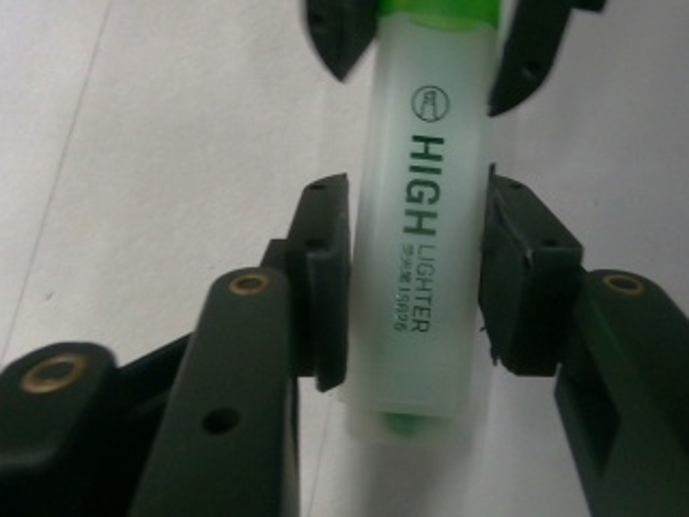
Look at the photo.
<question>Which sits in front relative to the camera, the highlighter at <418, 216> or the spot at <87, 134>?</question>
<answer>The highlighter at <418, 216></answer>
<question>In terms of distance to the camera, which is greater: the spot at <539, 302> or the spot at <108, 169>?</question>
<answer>The spot at <108, 169></answer>
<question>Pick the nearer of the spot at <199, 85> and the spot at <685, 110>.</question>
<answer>The spot at <685, 110></answer>
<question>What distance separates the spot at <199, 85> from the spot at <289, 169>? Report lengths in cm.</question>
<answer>3.8 cm</answer>
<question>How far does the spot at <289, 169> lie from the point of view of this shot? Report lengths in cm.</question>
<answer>12.9 cm</answer>
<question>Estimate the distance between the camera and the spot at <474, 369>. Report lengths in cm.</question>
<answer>11.3 cm</answer>
